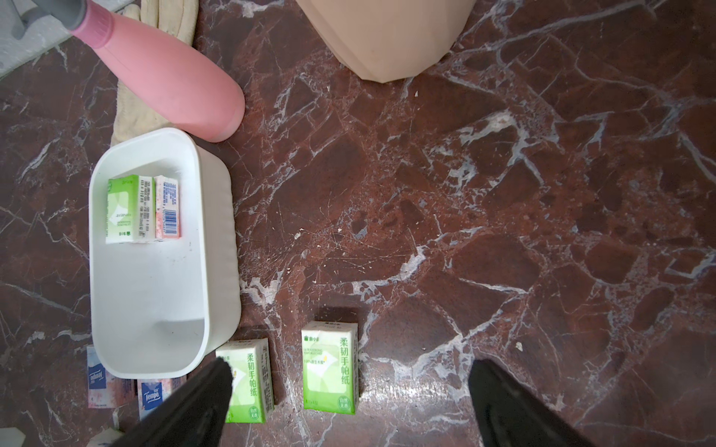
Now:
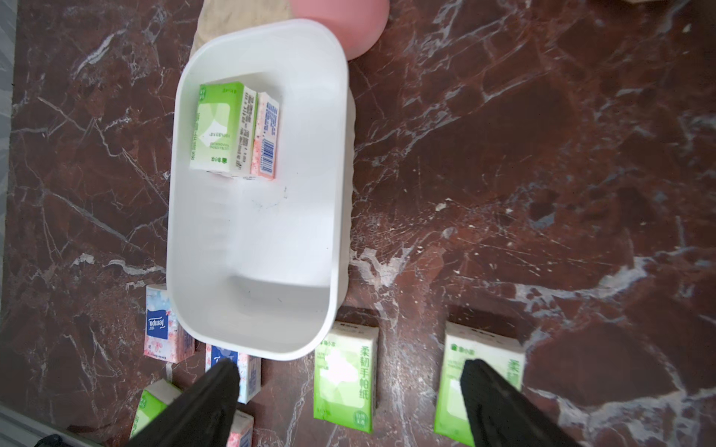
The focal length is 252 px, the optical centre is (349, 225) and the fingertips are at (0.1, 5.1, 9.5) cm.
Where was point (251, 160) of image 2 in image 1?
[154, 228]
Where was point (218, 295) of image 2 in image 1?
[146, 340]
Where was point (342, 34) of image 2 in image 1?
[206, 128]
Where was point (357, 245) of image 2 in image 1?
[246, 276]
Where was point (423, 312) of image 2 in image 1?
[297, 318]
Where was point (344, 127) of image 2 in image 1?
[201, 198]
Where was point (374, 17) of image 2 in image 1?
[227, 114]
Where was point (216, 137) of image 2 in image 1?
[120, 217]
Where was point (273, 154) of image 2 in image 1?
[176, 219]
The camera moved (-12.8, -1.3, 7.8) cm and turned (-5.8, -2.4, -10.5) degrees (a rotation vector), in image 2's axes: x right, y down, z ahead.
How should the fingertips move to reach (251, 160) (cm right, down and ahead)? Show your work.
Match in image 1: (154, 228)
Lens distortion: small
With the camera's turn undone = (154, 228) rotated by (5.8, 2.4, 10.5) degrees = (173, 169)
Parallax in x = 173 − 251 = -78 px
Pixels from centre = 173 − 349 = -176 px
Depth = (focal length × move right − pixels from centre × move ahead) ÷ parallax = (252 × (-12.8) − (-176) × 7.8) ÷ (-78) = (-3225.6 − (-1372.8)) ÷ (-78) = -1852.8 ÷ (-78) = 23.8 cm
Right of the camera ≈ -9.3 cm
Down from the camera ≈ -5.7 cm
Offset = (right, down, depth) − fingertips = (-9.3, -5.7, 23.8) − (0.1, 5.1, 9.5) = (-9.4, -10.8, 14.3) cm
Between the fingers? no
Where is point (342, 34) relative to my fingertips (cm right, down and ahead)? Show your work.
Match in image 1: (206, 128)
Lens distortion: small
With the camera's turn undone = (206, 128) rotated by (5.8, 2.4, 10.5) degrees = (236, 75)
Parallax in x = 236 − 342 = -106 px
Pixels from centre = 236 − 349 = -113 px
Depth = (focal length × move right − pixels from centre × move ahead) ÷ parallax = (252 × (-12.8) − (-113) × 7.8) ÷ (-106) = (-3225.6 − (-881.4)) ÷ (-106) = -2344.2 ÷ (-106) = 22.1 cm
Right of the camera ≈ -0.6 cm
Down from the camera ≈ -15.6 cm
Offset = (right, down, depth) − fingertips = (-0.6, -15.6, 22.1) − (0.1, 5.1, 9.5) = (-0.7, -20.7, 12.6) cm
Between the fingers? no
